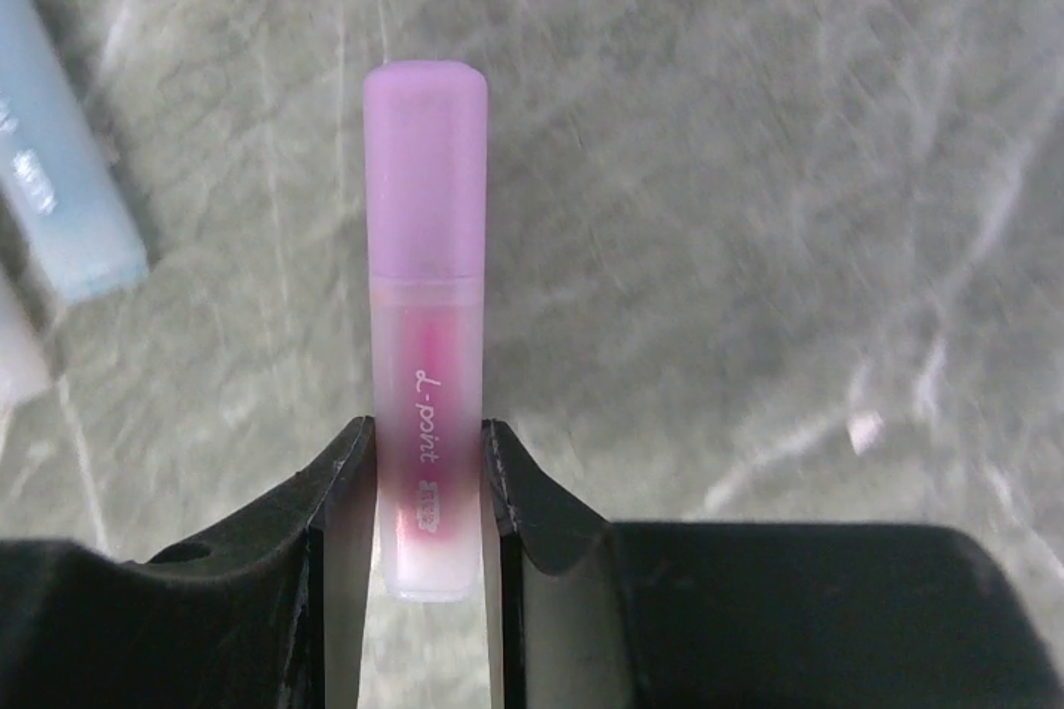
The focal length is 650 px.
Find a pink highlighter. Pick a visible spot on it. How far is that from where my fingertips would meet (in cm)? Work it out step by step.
Where the fingertips would meet: pixel (433, 434), depth ≈ 14.9 cm
Pink highlighter: pixel (422, 95), depth ≈ 11.6 cm
Ahead = object depth − fingertip depth = 11.6 − 14.9 = -3.3 cm
Right of the fingertips ≈ -0.1 cm
Down from the fingertips ≈ -6.5 cm
Total distance = √(ahead² + right² + down²) = √((-3.3)² + (-0.1)² + (-6.5)²) = 7.3 cm
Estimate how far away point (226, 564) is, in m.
0.068
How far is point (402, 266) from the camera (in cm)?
12.4
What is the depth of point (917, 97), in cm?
13.5
